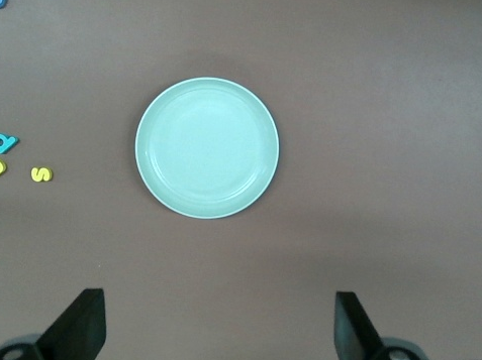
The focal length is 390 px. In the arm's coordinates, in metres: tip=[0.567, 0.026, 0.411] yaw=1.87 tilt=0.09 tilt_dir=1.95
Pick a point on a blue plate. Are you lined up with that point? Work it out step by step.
Blue plate: pixel (207, 135)
Where the gripper would land: (213, 168)
Gap right in the image ≈ -0.008 m
Gap up in the image ≈ 0.049 m
Image right, in the arm's axes = (cos(yaw), sin(yaw)) = (cos(1.87), sin(1.87)) = (-0.295, 0.956)
Image up, in the arm's axes = (-sin(yaw), cos(yaw)) = (-0.956, -0.295)
Move = gap right × image right + gap up × image up = -0.008 × (-0.295, 0.956) + 0.049 × (-0.956, -0.295) = (-0.044, -0.022) m
New position = tip + move = (0.567, 0.026) + (-0.044, -0.022) = (0.523, 0.004) m
Distance to move = √((-0.044)² + (-0.022)²) = 0.049 m
Lined up (within 0.02 m)? 0.049 ≥ 0.02, so no
